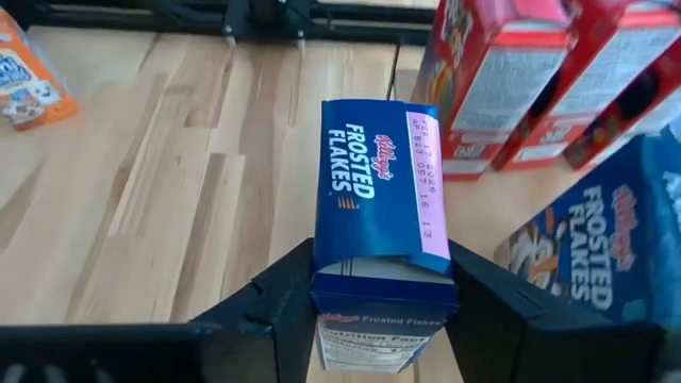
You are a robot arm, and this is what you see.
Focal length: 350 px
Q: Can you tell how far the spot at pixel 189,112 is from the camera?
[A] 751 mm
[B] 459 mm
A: B
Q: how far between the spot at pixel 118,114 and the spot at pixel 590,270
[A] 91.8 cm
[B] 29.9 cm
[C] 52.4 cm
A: C
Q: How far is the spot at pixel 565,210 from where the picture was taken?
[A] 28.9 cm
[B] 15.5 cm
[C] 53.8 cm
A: B
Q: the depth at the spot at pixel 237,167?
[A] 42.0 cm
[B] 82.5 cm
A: A
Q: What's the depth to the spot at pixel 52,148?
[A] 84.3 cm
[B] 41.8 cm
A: B
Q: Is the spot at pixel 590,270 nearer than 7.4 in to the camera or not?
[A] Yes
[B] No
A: A
